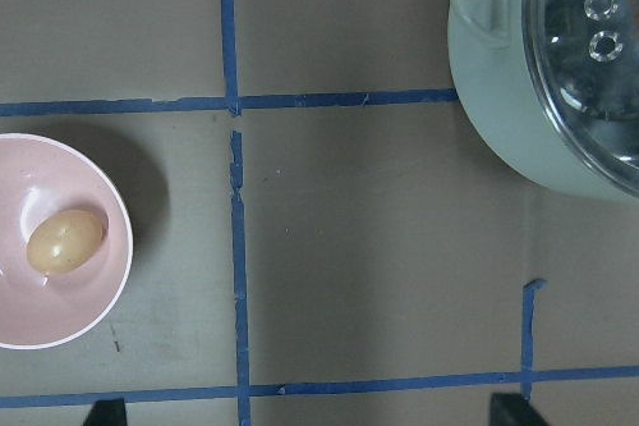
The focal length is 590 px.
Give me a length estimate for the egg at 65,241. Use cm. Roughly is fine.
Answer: approximately 6 cm
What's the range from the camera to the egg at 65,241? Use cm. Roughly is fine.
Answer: approximately 43 cm
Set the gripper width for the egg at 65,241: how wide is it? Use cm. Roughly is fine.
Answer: approximately 4 cm
